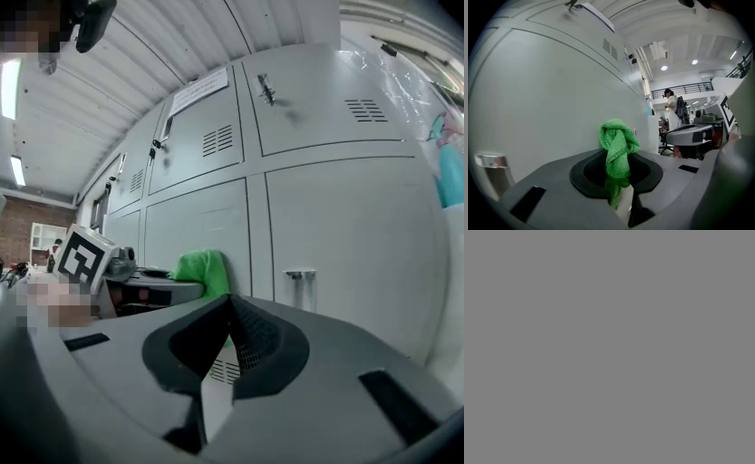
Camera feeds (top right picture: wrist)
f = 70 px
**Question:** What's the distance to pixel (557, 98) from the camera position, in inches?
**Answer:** about 2.5 inches

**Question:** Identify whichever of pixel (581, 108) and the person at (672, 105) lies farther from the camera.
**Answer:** the person at (672, 105)

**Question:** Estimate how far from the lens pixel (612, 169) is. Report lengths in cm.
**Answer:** about 7.2 centimeters

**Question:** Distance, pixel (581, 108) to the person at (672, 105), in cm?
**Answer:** about 170.6 centimeters

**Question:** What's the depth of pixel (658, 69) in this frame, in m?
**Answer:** about 4.494 meters

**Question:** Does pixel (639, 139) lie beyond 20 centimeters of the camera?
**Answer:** yep

